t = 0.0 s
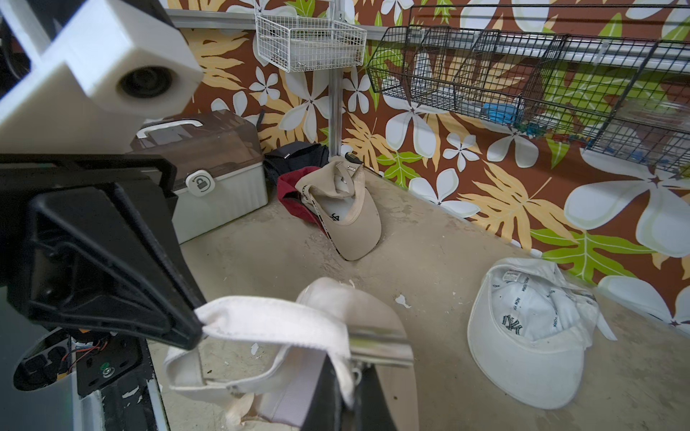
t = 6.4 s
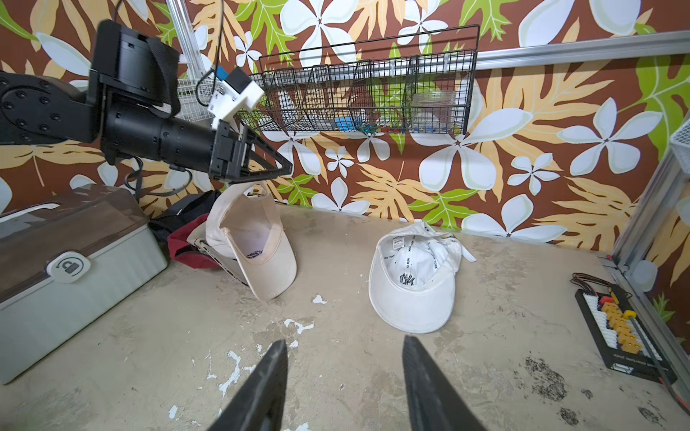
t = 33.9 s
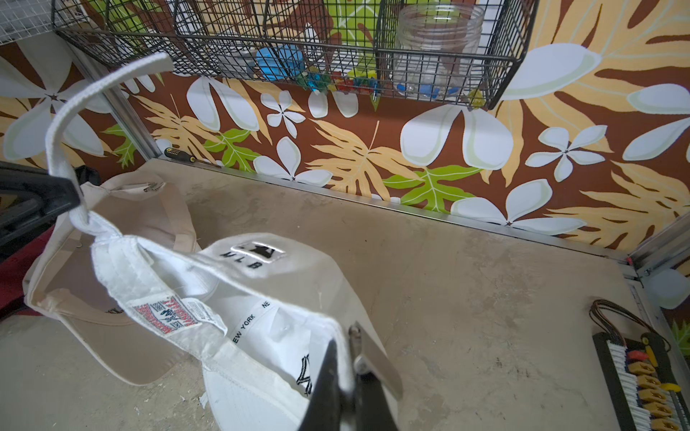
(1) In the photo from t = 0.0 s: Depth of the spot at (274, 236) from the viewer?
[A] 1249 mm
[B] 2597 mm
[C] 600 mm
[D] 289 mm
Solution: C
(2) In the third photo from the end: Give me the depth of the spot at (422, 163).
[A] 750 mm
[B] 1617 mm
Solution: A
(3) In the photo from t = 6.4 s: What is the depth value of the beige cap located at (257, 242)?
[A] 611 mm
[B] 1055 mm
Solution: A
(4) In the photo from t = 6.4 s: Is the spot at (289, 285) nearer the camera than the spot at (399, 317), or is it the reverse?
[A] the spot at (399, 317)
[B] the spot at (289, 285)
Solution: A
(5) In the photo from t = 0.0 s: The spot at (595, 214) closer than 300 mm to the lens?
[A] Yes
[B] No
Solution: B
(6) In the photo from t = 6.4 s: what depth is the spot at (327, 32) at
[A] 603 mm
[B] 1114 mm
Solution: A
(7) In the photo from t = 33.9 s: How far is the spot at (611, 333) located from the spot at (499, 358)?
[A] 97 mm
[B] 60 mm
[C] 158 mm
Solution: C
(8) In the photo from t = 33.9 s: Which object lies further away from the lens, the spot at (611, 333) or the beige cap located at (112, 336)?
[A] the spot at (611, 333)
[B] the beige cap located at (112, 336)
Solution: A
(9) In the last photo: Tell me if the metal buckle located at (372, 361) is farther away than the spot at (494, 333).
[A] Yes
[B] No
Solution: B
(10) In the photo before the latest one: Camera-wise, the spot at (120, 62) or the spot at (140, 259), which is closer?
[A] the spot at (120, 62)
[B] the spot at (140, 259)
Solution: A
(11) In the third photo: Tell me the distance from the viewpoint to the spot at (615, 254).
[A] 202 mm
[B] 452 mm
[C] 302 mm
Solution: B
